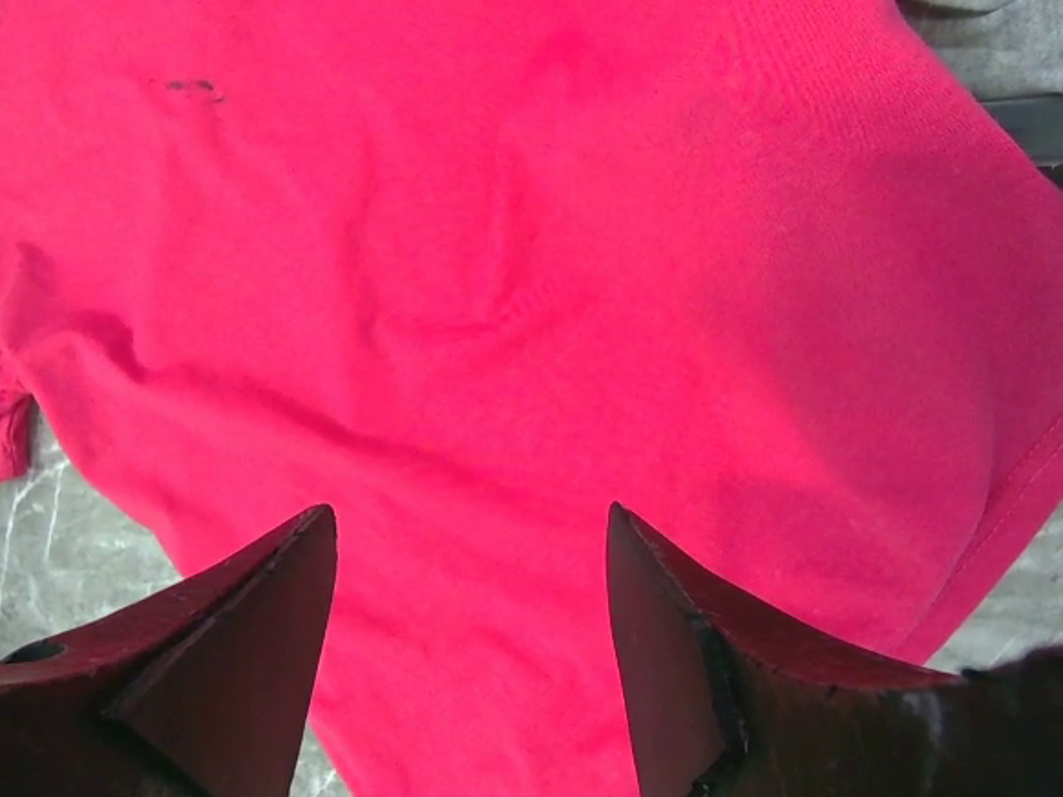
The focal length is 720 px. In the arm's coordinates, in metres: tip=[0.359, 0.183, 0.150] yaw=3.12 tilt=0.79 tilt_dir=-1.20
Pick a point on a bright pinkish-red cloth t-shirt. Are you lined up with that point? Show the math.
Bright pinkish-red cloth t-shirt: at (468, 275)
Where the gripper would land if lowered straight down: (613, 430)
Offset right in the image ≈ -0.057 m
Offset up in the image ≈ 0.059 m
Image right, in the arm's axes = (cos(yaw), sin(yaw)) = (cos(3.12), sin(3.12)) = (-1.000, 0.022)
Image up, in the arm's axes = (-sin(yaw), cos(yaw)) = (-0.022, -1.000)
Move = offset right × image right + offset up × image up = -0.057 × (-1.000, 0.022) + 0.059 × (-0.022, -1.000) = (0.056, -0.060) m
Goal = tip + move = (0.359, 0.183) + (0.056, -0.060) = (0.415, 0.123) m
Distance to move = √(0.056² + (-0.060)²) = 0.082 m
Lined up (within 0.02 m)? 0.082 ≥ 0.02, so no
